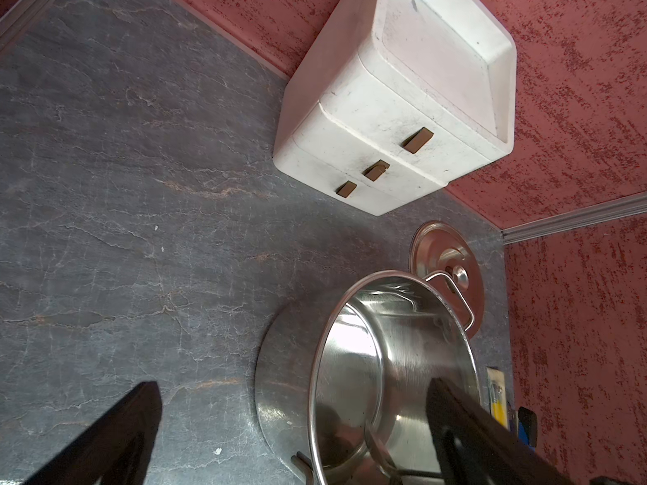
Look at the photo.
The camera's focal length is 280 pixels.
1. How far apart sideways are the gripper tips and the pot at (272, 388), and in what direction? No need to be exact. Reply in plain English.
Seen from the wrist camera, the pot at (272, 388) is offset from the fingertips by 1 inch left.
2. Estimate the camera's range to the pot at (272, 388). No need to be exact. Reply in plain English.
Measured from the camera, the pot at (272, 388) is 13 inches away.
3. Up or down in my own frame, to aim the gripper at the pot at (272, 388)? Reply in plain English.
To aim directly at the pot at (272, 388), the end effector must shift, in its own frame, down.
